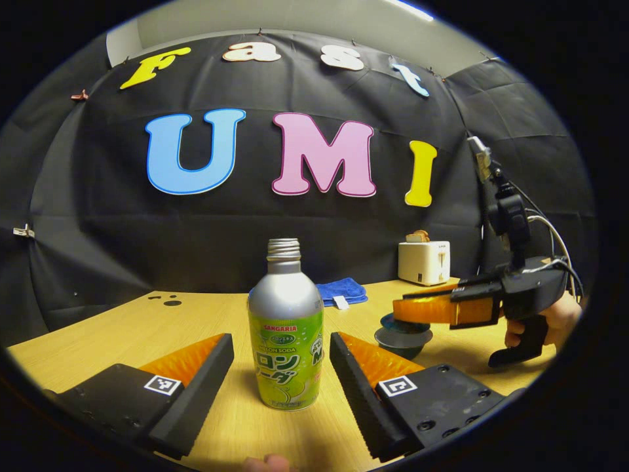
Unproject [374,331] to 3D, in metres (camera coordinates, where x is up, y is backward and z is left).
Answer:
(-0.199, -0.348, -0.117)

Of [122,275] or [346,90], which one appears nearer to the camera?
[122,275]

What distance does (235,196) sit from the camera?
0.549 metres

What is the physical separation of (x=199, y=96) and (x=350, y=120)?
0.510 m

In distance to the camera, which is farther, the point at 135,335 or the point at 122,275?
the point at 122,275

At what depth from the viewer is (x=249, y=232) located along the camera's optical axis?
1.903ft

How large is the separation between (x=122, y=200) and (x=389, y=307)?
82.5 centimetres

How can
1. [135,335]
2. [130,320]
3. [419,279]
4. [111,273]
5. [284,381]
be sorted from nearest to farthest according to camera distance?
[284,381] → [135,335] → [130,320] → [111,273] → [419,279]

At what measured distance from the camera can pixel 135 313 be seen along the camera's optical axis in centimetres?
33.1

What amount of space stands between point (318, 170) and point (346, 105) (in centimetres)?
32.0

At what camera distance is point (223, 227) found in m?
0.553

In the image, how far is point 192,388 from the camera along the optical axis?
0.060m

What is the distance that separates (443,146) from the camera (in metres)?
0.768

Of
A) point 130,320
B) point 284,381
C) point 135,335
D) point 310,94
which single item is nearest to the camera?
point 284,381

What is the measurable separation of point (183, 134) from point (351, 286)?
728 mm

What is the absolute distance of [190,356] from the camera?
9.1cm

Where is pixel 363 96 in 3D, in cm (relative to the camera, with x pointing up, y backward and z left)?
(60.2, -62.7, -20.9)

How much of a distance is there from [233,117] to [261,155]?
0.542 ft

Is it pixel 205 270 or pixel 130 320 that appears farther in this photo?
pixel 205 270

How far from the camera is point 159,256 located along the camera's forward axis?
0.505 metres

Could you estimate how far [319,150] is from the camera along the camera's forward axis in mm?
603

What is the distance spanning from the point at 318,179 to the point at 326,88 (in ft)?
1.343

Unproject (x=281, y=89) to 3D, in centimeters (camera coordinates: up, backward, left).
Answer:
(54.9, -53.1, 8.8)
